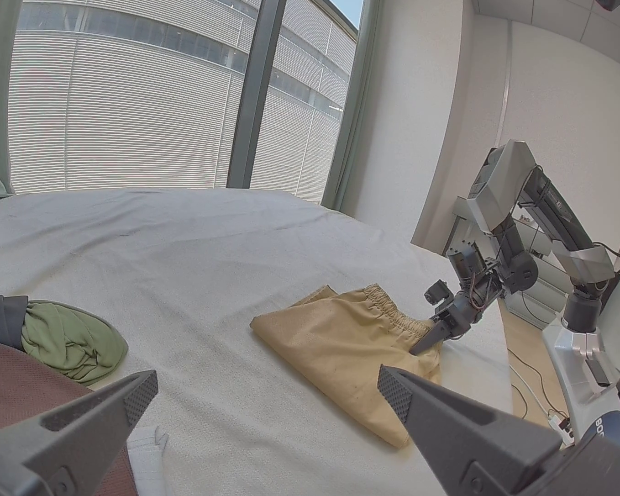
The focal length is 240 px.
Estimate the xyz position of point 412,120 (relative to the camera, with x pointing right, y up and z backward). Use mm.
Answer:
(896, 1054, -1827)

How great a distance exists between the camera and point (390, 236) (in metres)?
1.21

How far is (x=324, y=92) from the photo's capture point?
5.817 ft

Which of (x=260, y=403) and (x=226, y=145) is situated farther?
(x=226, y=145)

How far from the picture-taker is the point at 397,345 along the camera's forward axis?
1.192ft

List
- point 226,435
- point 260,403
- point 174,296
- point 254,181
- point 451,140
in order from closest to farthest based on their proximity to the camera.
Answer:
point 226,435 < point 260,403 < point 174,296 < point 254,181 < point 451,140

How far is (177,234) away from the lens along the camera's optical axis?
0.56 metres

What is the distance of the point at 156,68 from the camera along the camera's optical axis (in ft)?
2.80

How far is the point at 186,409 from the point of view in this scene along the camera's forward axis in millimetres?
191

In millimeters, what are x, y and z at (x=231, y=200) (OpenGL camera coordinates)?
(-366, 228, -1069)

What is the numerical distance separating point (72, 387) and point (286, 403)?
0.23m

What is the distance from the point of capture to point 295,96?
157.2 centimetres

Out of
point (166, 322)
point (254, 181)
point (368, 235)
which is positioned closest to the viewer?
point (166, 322)

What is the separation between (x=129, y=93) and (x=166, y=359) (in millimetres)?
1250

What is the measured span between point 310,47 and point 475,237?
7.519 ft

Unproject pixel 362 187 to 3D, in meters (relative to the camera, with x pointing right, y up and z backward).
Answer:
(0.492, 0.548, -2.165)

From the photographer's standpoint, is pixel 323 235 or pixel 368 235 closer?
pixel 323 235

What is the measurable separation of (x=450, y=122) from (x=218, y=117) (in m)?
1.84

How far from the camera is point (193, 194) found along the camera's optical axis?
40.57 inches

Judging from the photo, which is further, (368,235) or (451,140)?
(451,140)

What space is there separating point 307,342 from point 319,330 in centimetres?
3.3

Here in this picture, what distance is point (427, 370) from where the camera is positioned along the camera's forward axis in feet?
1.03

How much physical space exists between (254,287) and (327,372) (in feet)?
0.74
